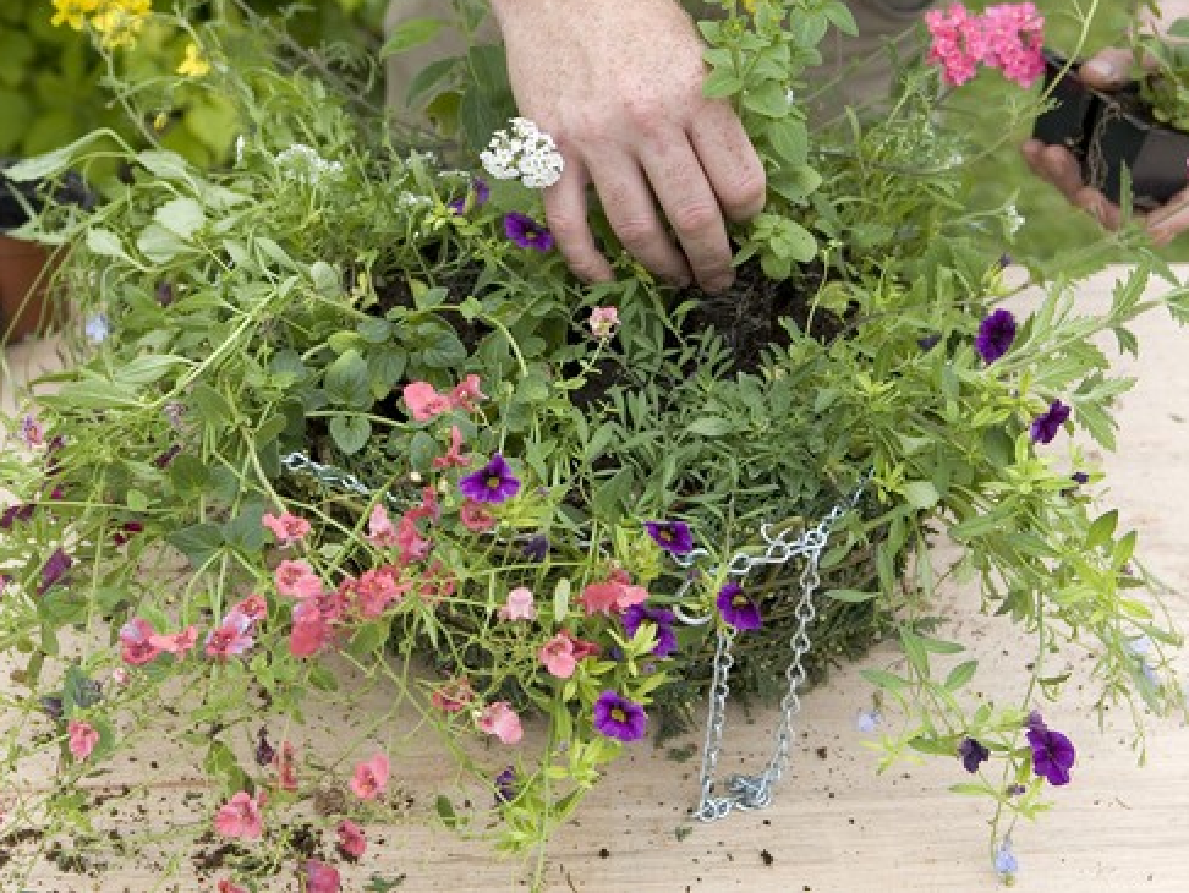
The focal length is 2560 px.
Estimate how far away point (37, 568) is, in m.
1.238
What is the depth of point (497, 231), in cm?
130.8
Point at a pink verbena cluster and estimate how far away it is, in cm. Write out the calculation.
Location: (987, 42)
Opposite edges: (933, 40), (1043, 45)
Size in pixels = sqrt((1043 - 933)**2 + (45 - 40)**2) = 110 px
Actual size ~ 5.9 cm
Depth = focal length * actual size / size in pixels = 2560 * 5.9 / 110 = 137.3 cm
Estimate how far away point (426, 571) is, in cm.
119.3
